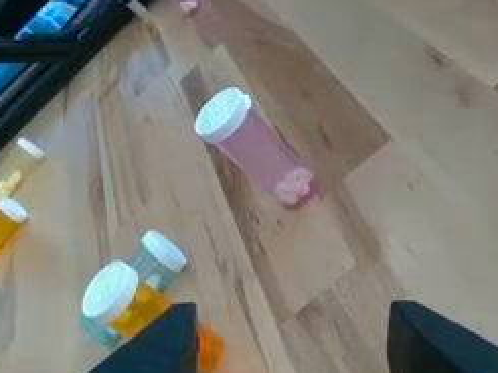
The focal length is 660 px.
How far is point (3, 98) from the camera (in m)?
0.77
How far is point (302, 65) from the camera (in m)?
0.39
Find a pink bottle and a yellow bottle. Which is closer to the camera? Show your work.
Pink bottle: at (235, 126), depth ≈ 28.4 cm
Yellow bottle: at (7, 221), depth ≈ 54.8 cm
Compare the depths: 28.4 < 54.8
Answer: pink bottle
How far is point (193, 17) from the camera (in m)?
0.57
